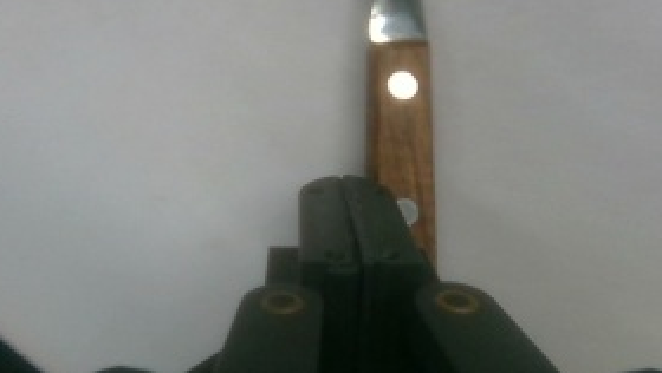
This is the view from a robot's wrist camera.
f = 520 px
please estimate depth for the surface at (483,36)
12.8 centimetres
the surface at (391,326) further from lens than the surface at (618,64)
no
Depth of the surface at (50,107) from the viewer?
12.2 centimetres
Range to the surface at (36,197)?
11.9 centimetres
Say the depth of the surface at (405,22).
12.4 centimetres
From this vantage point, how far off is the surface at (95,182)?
12.0 centimetres
